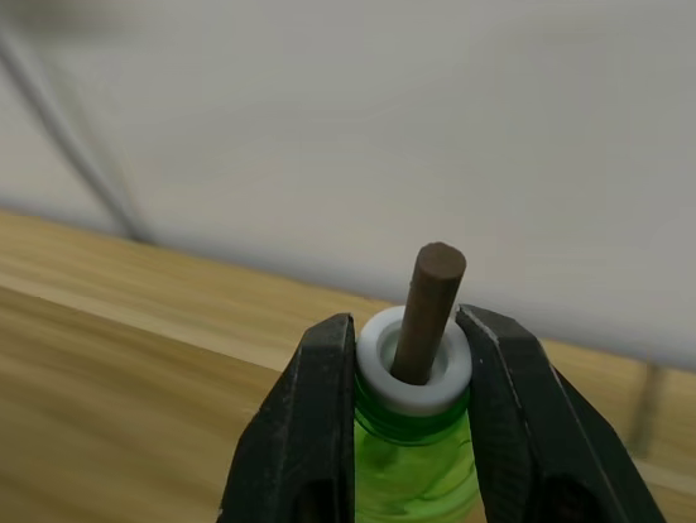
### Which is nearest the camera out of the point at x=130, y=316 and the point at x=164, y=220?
Closer: the point at x=130, y=316

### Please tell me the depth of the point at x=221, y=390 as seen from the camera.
Depth: 240 mm.

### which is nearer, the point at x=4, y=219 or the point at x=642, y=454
The point at x=642, y=454 sits closer.

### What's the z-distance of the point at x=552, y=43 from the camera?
That's 160 mm.

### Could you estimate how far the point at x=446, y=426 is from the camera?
Somewhere near 83 mm.

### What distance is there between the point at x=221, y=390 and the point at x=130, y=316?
Around 78 mm, point to point.

